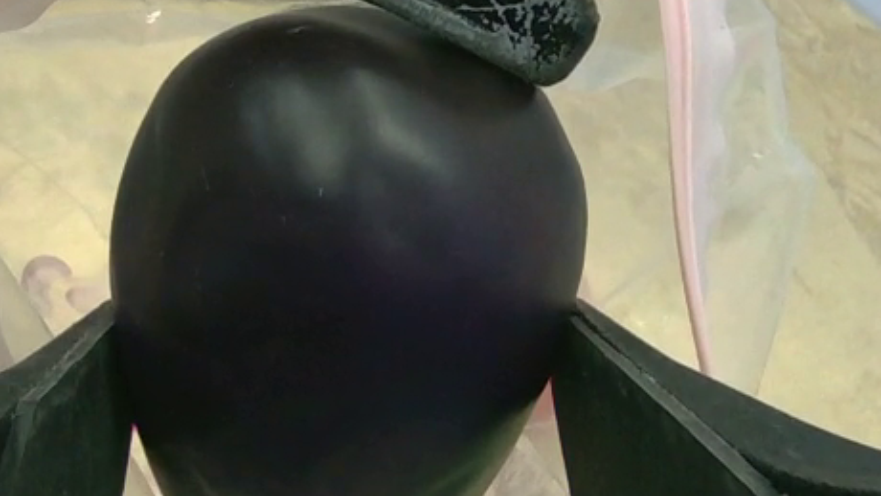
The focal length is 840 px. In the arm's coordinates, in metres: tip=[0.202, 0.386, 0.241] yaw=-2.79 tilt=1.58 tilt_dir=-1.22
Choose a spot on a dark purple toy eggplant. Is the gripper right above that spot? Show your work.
Dark purple toy eggplant: at (347, 253)
Where the gripper would land: (349, 313)
Gap right in the image ≈ -0.004 m
Gap up in the image ≈ -0.020 m (measured parallel to the ground, though from here the point appears above the landing spot)
Image right, in the arm's axes = (cos(yaw), sin(yaw)) = (cos(-2.79), sin(-2.79)) = (-0.939, -0.344)
Image up, in the arm's axes = (-sin(yaw), cos(yaw)) = (0.344, -0.939)
Move = gap right × image right + gap up × image up = -0.004 × (-0.939, -0.344) + (-0.020) × (0.344, -0.939) = (-0.003, 0.020) m
Goal = tip + move = (0.202, 0.386) + (-0.003, 0.020) = (0.199, 0.406) m
Length of the move = √((-0.003)² + 0.020²) = 0.02022 m
Lined up (within 0.02 m)? 0.02022 ≥ 0.02, so no
